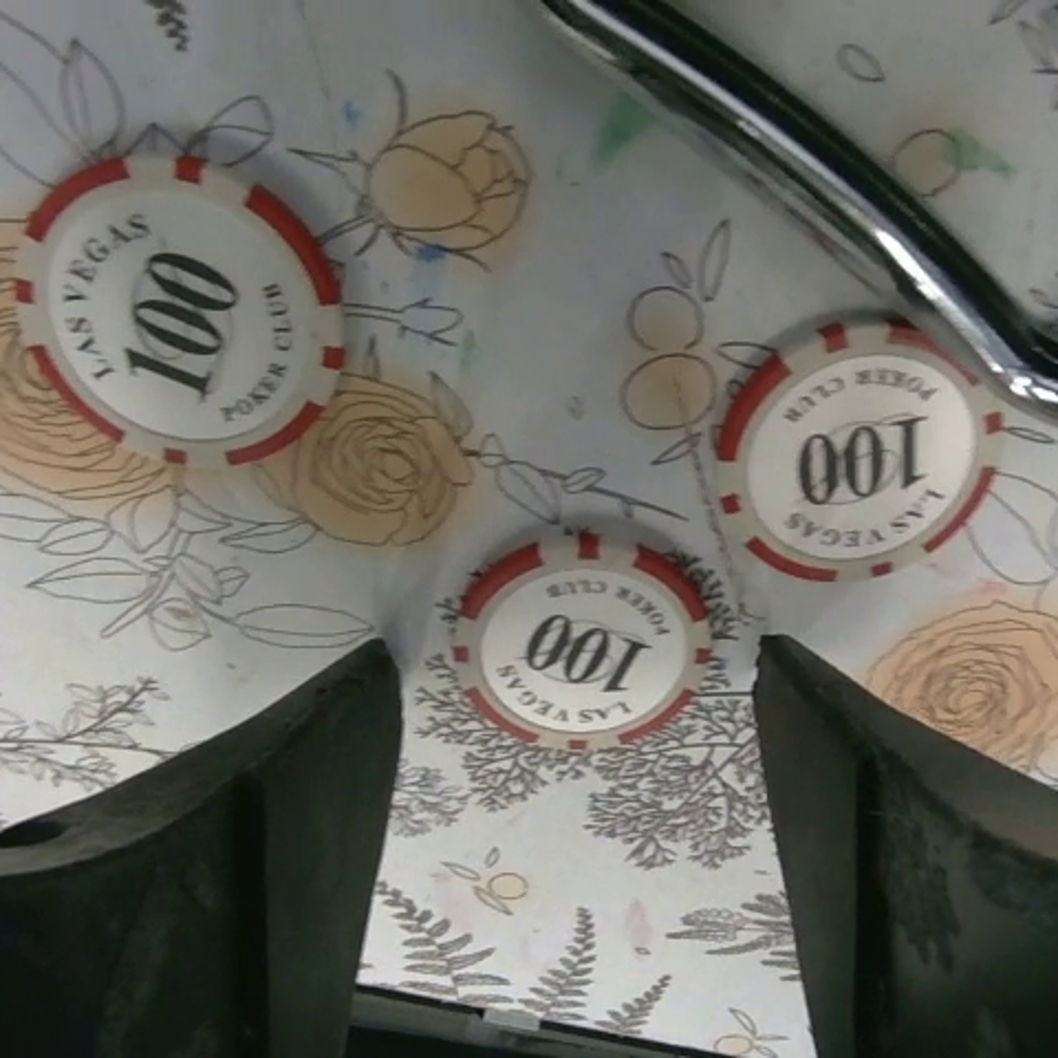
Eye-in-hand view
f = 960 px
Would a ruler show the red-and-white chip at 173,270 as wider than 2.5 centimeters? Answer: yes
The red-and-white chip at 173,270 — depth? No need to be exact. Answer: approximately 12 centimeters
